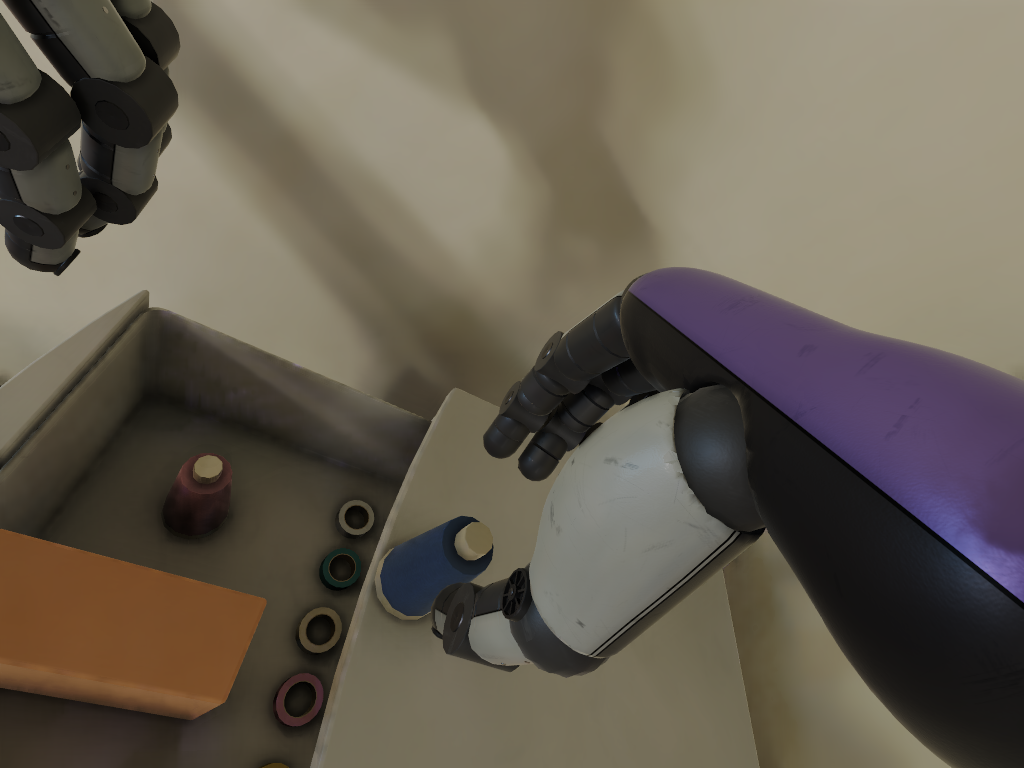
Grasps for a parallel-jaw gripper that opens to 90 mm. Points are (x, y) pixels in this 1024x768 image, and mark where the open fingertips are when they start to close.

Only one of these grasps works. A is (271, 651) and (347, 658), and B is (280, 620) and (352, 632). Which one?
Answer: B

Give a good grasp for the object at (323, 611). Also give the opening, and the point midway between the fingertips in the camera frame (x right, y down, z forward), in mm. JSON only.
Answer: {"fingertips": [[303, 604], [330, 660]], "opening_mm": 62, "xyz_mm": [-200, 255, 500]}

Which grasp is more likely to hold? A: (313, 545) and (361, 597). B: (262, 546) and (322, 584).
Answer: A

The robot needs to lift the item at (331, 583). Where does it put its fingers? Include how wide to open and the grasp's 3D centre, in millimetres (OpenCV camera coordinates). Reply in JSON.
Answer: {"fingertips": [[320, 549], [356, 592]], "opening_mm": 62, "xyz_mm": [-193, 208, 542]}

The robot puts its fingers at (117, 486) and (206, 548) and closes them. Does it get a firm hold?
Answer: No

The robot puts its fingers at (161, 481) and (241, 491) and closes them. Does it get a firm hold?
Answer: Yes

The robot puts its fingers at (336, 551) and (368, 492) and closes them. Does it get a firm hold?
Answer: No

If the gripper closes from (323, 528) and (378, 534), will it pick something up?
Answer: Yes

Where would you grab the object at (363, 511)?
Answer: [[333, 503], [372, 539]]

